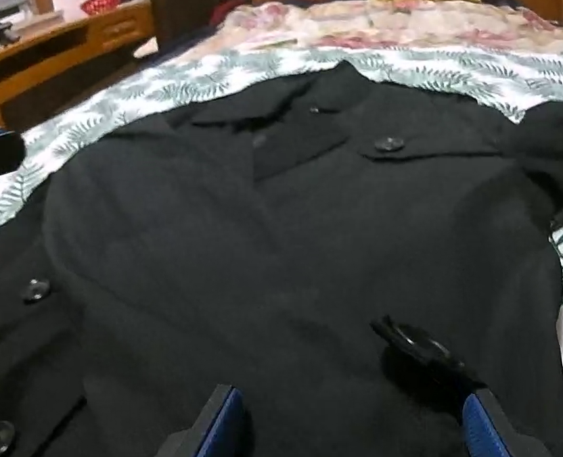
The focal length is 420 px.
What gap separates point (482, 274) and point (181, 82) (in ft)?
2.341

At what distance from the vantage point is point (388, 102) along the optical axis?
40.0 centimetres

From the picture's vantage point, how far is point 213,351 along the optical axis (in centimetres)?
15.0

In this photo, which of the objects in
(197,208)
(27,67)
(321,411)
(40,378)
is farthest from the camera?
(27,67)

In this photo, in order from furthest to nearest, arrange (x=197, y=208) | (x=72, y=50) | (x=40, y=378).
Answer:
1. (x=72, y=50)
2. (x=197, y=208)
3. (x=40, y=378)

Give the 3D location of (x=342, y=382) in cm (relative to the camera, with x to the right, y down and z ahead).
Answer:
(1.9, 5.1, 12.9)

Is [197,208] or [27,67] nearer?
[197,208]

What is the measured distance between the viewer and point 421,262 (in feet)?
0.612

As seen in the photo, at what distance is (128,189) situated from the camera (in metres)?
0.323

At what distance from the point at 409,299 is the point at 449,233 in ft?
0.176

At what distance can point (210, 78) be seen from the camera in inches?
29.06

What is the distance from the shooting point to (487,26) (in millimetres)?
1094

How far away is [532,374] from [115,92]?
0.955 metres

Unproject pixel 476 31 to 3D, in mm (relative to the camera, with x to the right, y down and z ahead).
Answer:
(553, -621, 1059)

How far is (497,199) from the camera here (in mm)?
219

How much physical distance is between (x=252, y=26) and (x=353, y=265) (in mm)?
1473

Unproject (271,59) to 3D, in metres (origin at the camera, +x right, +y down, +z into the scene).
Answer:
(-0.031, -0.347, 0.808)

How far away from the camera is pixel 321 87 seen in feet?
1.641

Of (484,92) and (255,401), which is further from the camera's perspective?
(484,92)

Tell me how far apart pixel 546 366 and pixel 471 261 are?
0.072 m

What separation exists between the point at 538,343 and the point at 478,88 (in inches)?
18.46

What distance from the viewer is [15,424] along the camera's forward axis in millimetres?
141

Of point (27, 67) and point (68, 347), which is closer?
point (68, 347)
